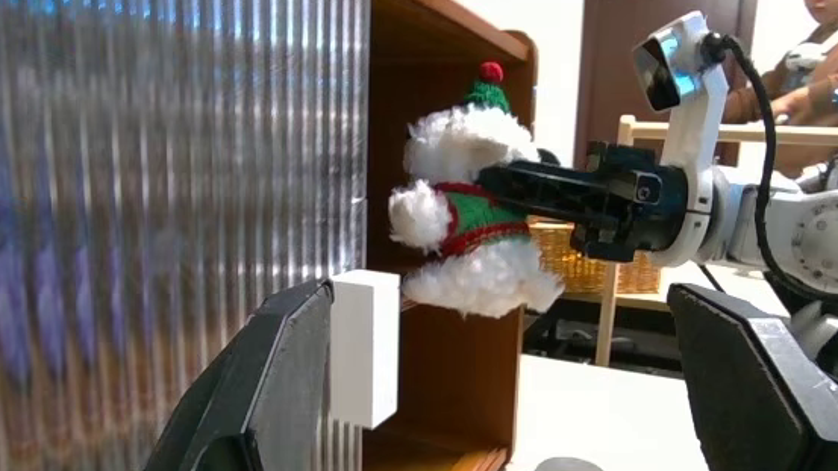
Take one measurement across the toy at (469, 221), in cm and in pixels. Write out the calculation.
Physical span ≈ 12.2 cm
Edge pixels: (449, 109), (486, 315)
Span in the image = √((486 − 449)² + (315 − 109)²) = 209 px
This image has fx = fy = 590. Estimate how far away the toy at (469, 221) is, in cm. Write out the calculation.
Distance = focal length × physical span ÷ span in the image = 590 × 12.2 ÷ 209 = 34.4 cm
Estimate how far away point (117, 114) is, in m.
0.171
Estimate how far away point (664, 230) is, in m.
0.352
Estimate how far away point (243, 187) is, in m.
0.222
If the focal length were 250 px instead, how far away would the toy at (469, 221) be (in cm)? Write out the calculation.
Distance = focal length × physical span ÷ span in the image = 250 × 12.2 ÷ 209 = 14.6 cm
